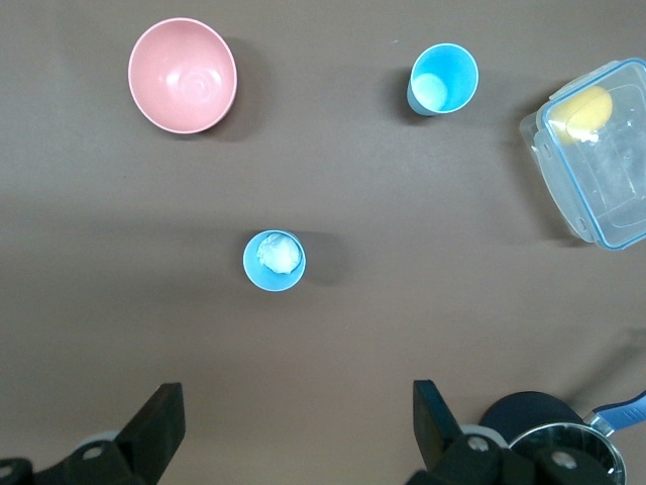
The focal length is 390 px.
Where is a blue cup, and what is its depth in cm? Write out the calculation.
Position in the image: (442, 83)
Edge pixels: (442, 43), (442, 113)
Apparent size = 113 - 43 = 70 px
Physical size ~ 8.8 cm
Depth = focal length * physical size / apparent size = 390 * 8.8 / 70 = 49.0 cm
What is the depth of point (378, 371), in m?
0.584
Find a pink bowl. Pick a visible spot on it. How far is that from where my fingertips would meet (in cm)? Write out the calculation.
Where the fingertips would meet: pixel (299, 386), depth ~ 16.4 cm
Pink bowl: pixel (183, 75), depth ~ 51.1 cm
Ahead = object depth - fingertip depth = 51.1 - 16.4 = 34.7 cm
Right of the fingertips ~ -17.6 cm
Down from the fingertips ~ -28.2 cm
Straight-line distance = sqrt(ahead**2 + right**2 + down**2) = sqrt(34.7**2 + (-17.6)**2 + (-28.2)**2) = 48.1 cm
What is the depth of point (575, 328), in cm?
56.5
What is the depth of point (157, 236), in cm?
56.0
